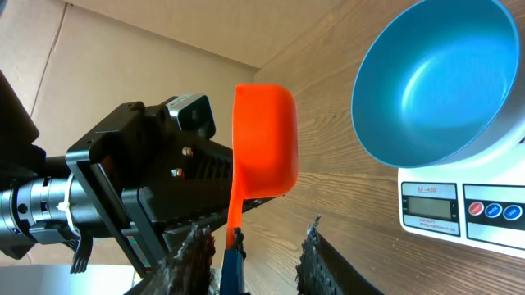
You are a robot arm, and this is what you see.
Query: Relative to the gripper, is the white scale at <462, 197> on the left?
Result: No
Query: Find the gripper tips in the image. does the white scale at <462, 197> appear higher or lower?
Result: Higher.
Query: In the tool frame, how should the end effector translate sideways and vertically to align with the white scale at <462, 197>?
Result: Right by 20.9 cm, down by 9.1 cm.
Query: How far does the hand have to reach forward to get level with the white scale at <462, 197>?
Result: Approximately 15.7 cm.
